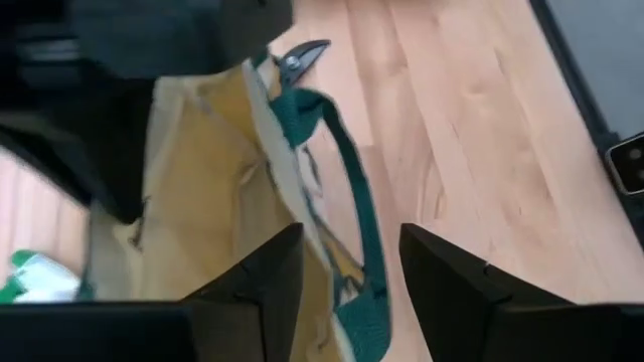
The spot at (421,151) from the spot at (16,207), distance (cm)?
Best guess: 37.7 cm.

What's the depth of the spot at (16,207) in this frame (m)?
It's about 0.295 m away.

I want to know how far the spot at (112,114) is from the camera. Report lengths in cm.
Maybe 12.5 cm.

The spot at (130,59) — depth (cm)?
It's roughly 7.3 cm from the lens.

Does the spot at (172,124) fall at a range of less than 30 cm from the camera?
yes

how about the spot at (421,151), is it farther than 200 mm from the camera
yes

